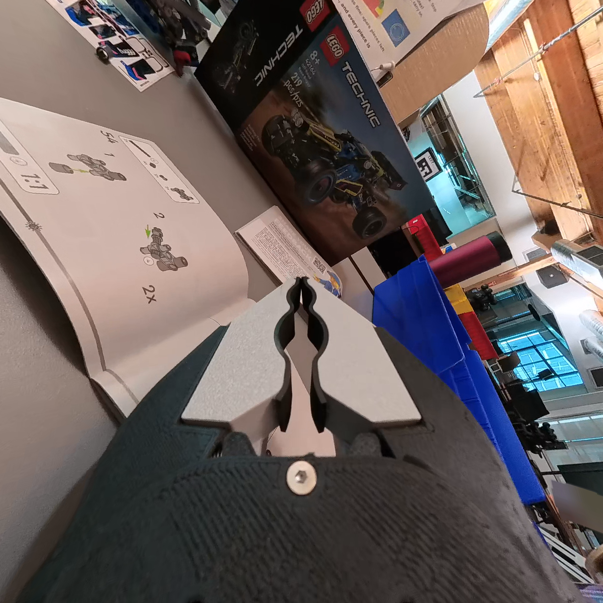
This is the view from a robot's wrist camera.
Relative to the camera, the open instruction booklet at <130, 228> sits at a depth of 12 cm.
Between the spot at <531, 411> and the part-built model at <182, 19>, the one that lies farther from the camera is the spot at <531, 411>.
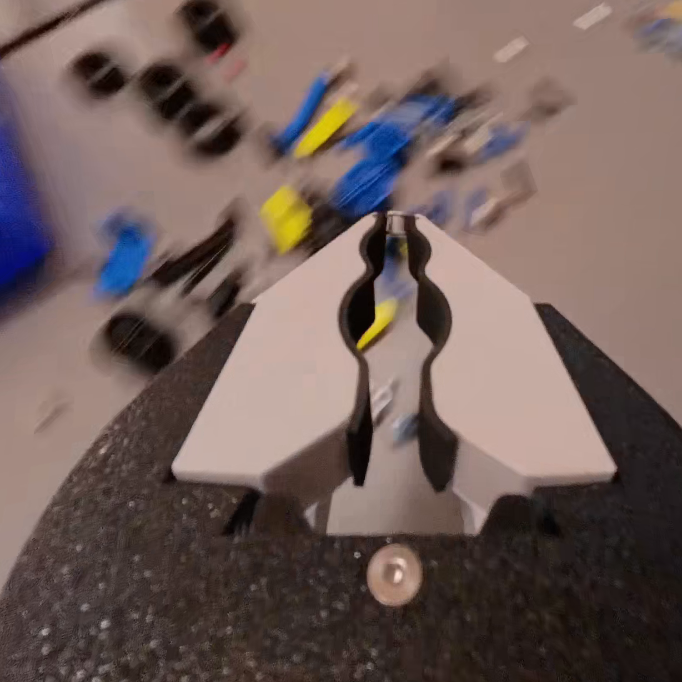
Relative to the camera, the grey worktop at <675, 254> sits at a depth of 20 cm.
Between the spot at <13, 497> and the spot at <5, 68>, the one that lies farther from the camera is the spot at <5, 68>.
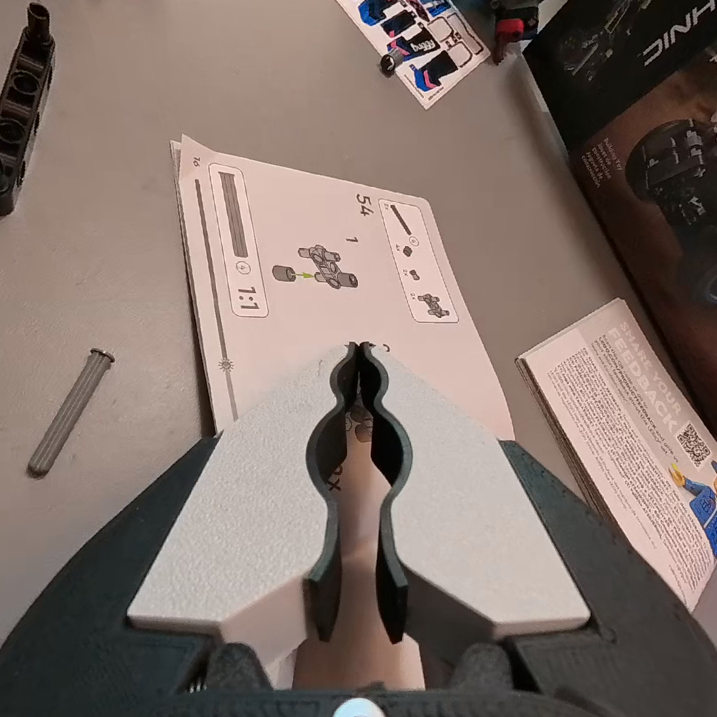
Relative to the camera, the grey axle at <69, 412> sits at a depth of 11 cm.
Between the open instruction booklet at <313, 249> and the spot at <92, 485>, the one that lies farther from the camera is the open instruction booklet at <313, 249>.
